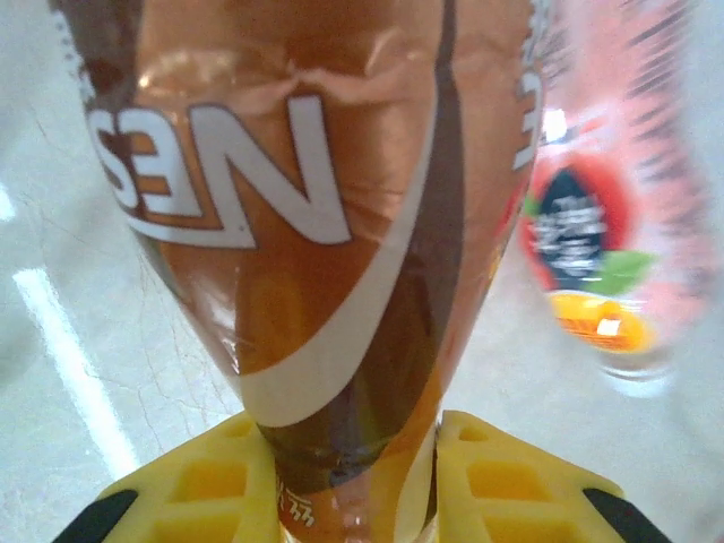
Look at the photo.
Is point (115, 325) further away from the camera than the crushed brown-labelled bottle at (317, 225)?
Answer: yep
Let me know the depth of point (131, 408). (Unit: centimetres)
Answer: 16.9 centimetres
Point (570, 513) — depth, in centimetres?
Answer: 5.6 centimetres
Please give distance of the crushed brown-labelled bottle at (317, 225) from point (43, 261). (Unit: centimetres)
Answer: 13.7 centimetres
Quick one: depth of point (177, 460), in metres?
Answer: 0.069 metres
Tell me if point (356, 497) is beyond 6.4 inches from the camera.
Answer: nope
